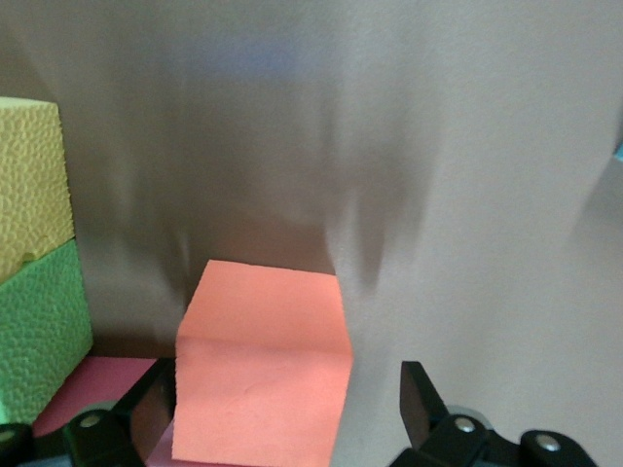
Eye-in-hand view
Input: Someone faces the lens and wants the orange block at (264, 365). Starting from the yellow block at (29, 186), which way should they reach, their right or left?
A: right B: left
Output: B
Input: Treating the image as a 2D array with row 0 at the bottom, is the orange block at (264, 365) in a lower-numbered row than the yellow block at (29, 186)?
A: no B: yes
Output: B
Input: If I nudge the yellow block at (29, 186) horizontally to increase its separation from the gripper, does it move left or right?
A: right B: left
Output: B
